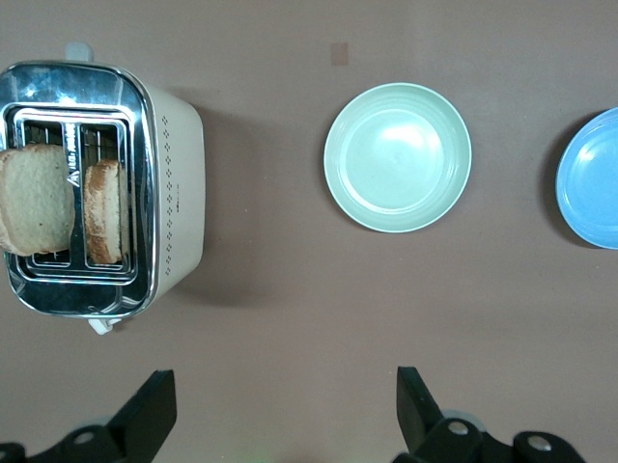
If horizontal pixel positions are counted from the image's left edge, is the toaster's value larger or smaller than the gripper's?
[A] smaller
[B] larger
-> A
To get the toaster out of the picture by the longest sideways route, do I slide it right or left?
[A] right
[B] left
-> A
